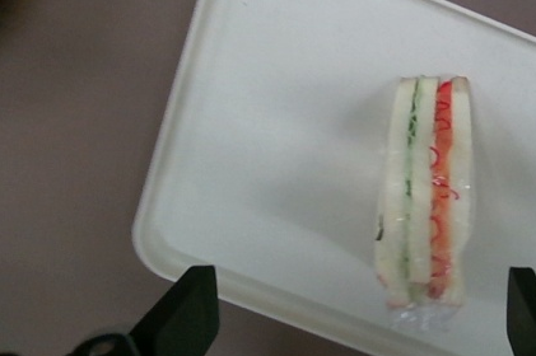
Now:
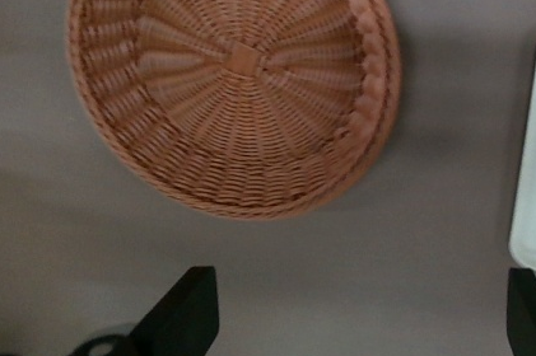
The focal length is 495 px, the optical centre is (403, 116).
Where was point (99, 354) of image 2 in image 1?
on the gripper
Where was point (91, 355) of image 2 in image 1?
on the gripper
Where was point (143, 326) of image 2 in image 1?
on the gripper
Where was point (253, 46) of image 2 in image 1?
out of view
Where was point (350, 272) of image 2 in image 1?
out of view
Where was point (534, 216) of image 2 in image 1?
[180, 201]
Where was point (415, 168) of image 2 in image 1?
[33, 86]
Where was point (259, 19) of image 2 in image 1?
out of view
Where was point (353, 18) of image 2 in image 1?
out of view
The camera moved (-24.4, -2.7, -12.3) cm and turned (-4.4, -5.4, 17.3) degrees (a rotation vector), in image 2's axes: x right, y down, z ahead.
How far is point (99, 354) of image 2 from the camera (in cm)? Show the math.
Match in image 1: it moves with the camera, so can't triangulate
Depth ≈ 10.1 cm
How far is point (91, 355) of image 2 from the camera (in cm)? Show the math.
Match in image 1: it moves with the camera, so can't triangulate
Depth ≈ 10.1 cm
